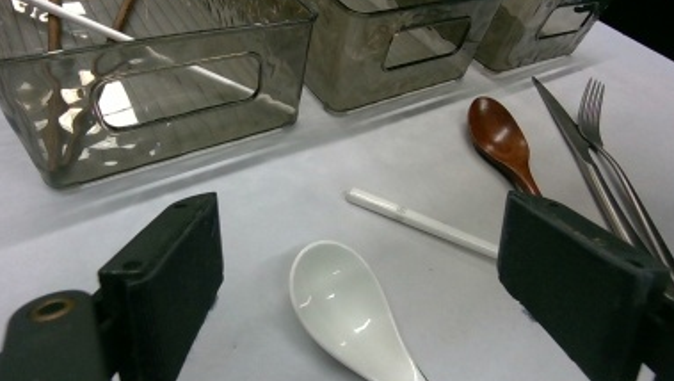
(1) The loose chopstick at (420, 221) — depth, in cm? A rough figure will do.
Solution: Roughly 23 cm from the viewpoint.
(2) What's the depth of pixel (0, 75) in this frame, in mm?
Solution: About 143 mm.
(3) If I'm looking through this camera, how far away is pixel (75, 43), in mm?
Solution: I'd estimate 275 mm.
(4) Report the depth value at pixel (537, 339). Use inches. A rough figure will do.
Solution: About 8 in from the camera.
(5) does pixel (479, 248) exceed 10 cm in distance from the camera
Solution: Yes.
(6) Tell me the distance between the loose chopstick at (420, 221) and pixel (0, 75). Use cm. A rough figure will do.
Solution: It's about 21 cm.
